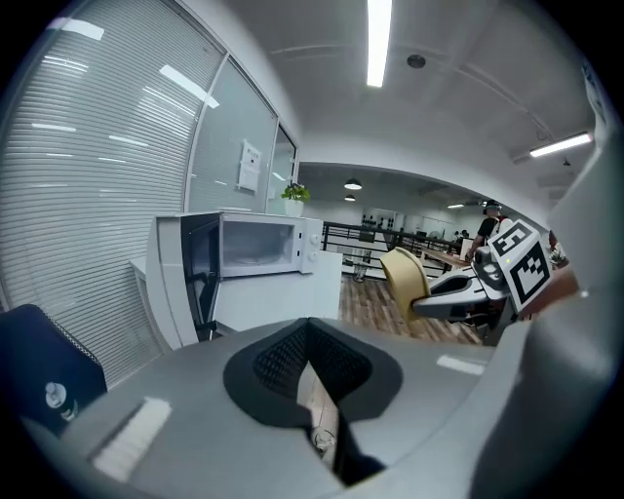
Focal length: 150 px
3D distance between the point at <288, 208> and the point at <298, 117> = 2.76 meters
3D distance between the point at <409, 149> and the point at <286, 170> = 2.39 meters
3D distance between the point at <267, 320> and the point at <271, 141> = 2.06 meters
camera range to the point at <271, 141> = 1.63 meters
